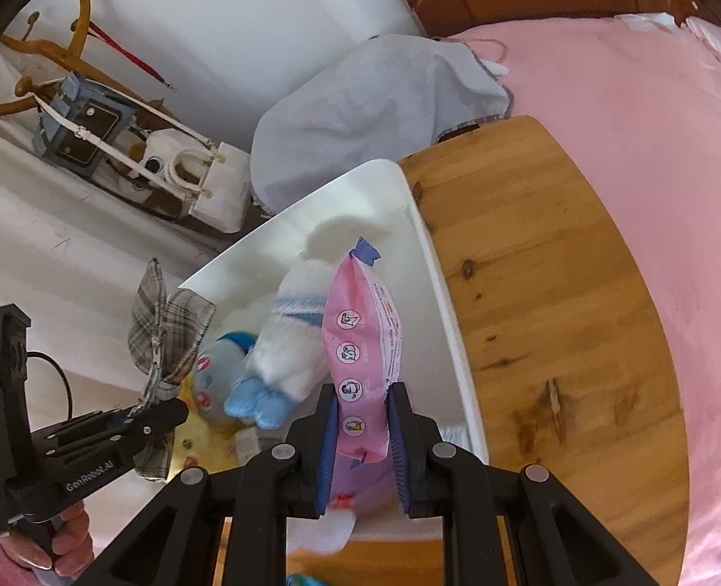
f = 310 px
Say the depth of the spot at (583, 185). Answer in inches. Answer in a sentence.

Measured from the camera, the spot at (583, 185) is 8.0in away.

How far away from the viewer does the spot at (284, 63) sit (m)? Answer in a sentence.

The spot at (284, 63) lies at roughly 0.644m from the camera.

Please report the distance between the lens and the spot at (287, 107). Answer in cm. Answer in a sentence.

Measured from the camera, the spot at (287, 107) is 57.6cm away.

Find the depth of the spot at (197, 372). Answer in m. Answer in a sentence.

From where the picture was taken, the spot at (197, 372) is about 0.262m away.

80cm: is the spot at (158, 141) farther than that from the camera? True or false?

False.

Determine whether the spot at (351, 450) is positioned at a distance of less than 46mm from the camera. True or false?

False.

